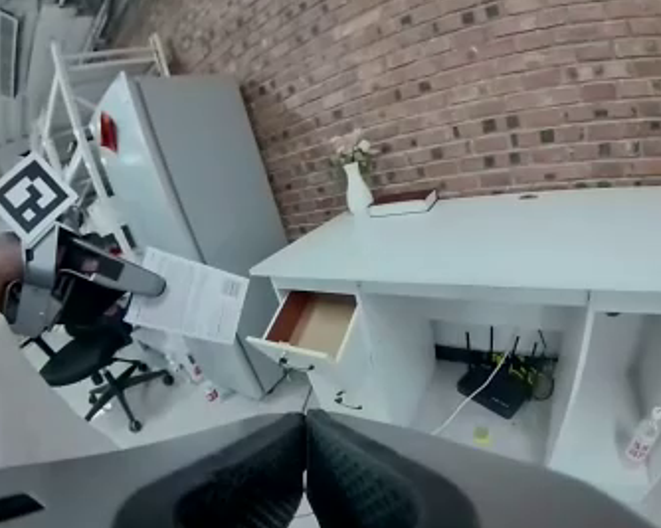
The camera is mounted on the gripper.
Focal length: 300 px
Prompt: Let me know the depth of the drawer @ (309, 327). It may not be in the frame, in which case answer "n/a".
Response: 1025 millimetres.

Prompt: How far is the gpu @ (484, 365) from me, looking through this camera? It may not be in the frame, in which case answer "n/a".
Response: n/a

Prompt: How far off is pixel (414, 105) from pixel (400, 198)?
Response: 356 millimetres.

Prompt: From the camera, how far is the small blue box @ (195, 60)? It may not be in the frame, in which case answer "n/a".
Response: n/a

